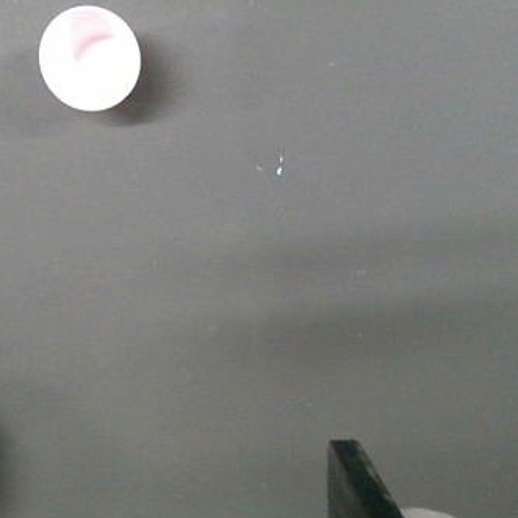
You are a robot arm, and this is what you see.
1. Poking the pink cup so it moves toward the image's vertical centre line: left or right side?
left
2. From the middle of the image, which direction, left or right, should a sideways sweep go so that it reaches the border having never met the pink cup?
right
